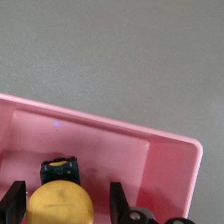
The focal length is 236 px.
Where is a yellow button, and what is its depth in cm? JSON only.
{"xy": [60, 214], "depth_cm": 13.0}
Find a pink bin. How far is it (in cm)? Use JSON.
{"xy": [89, 138], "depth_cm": 21.2}
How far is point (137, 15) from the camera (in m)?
0.217
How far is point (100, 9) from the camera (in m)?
0.214
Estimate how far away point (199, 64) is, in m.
0.222
